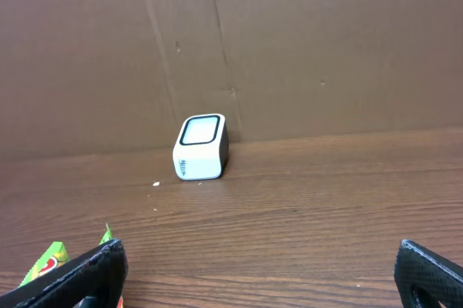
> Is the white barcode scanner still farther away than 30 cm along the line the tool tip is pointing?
Yes.
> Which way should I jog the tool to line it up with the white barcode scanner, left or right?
Left.
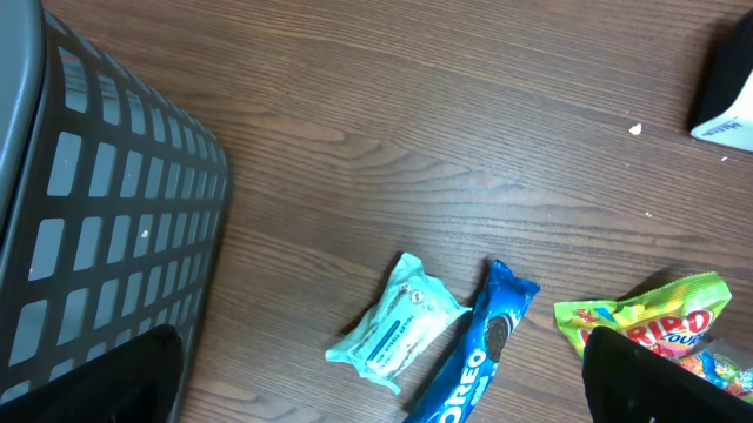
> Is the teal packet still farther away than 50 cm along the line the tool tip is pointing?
No.
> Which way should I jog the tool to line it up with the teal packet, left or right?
Right.
